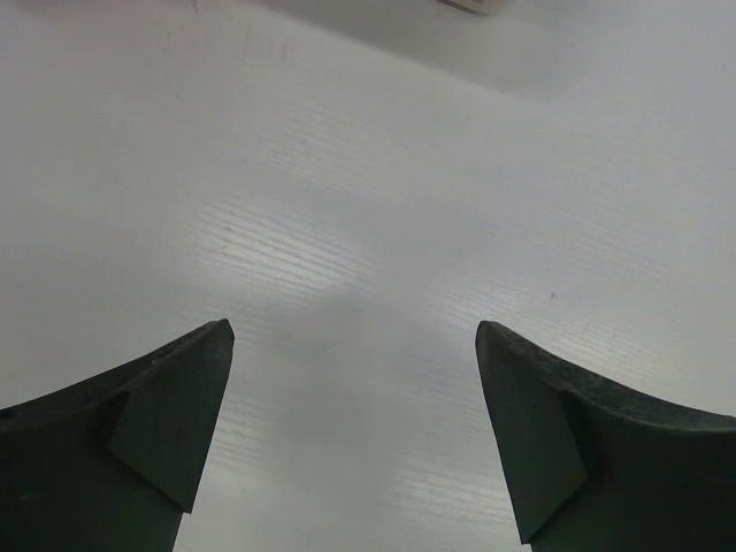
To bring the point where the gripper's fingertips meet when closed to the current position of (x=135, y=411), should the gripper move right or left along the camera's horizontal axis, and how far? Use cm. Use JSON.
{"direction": "left", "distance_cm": 4.2}

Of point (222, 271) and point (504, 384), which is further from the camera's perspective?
point (222, 271)

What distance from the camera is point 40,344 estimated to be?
9.22 inches

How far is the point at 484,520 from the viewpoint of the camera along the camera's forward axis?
251 mm

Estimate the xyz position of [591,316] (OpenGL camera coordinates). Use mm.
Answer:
(129, -20, -261)

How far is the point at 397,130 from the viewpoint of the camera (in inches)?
10.08

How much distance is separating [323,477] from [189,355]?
0.511ft

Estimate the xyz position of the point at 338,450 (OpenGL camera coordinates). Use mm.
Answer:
(-18, -92, -246)

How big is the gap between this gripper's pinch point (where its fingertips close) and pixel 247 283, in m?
0.12

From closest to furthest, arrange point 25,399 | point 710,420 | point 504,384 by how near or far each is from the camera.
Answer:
point 710,420 < point 504,384 < point 25,399

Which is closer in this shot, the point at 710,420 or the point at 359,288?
the point at 710,420

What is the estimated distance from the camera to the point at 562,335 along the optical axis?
0.851 feet

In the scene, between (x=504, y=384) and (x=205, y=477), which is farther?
(x=205, y=477)

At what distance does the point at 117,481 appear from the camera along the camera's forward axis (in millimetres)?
84

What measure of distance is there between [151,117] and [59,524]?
22.8 centimetres

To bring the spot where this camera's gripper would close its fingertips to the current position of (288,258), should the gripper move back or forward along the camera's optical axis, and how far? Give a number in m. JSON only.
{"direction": "forward", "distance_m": 0.098}

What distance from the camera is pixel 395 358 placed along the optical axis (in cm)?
25.0

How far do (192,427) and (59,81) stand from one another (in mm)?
227

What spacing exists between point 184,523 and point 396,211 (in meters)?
0.20

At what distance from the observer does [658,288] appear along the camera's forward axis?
266 mm

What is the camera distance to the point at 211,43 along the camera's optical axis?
24.9 centimetres

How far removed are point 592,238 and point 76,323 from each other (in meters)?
0.29

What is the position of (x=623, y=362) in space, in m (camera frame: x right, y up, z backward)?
(0.148, -0.047, -0.262)

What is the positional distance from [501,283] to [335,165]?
0.381 feet

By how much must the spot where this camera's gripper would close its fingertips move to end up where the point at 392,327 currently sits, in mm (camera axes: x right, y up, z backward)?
(18, -9, -102)

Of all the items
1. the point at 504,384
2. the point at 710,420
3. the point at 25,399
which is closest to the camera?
the point at 710,420

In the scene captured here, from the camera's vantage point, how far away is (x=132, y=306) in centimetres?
23.9
